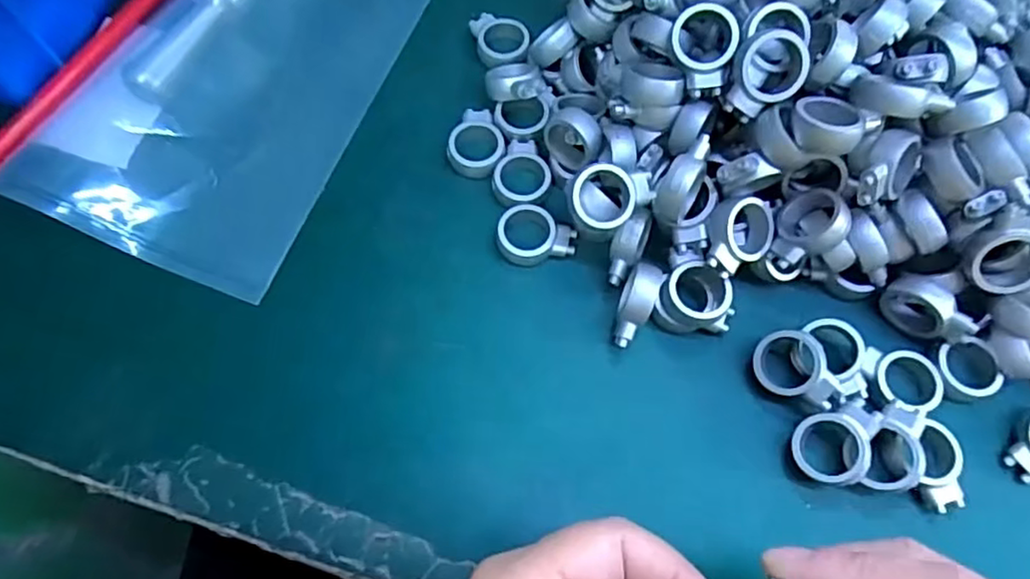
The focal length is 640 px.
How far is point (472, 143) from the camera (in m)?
0.289
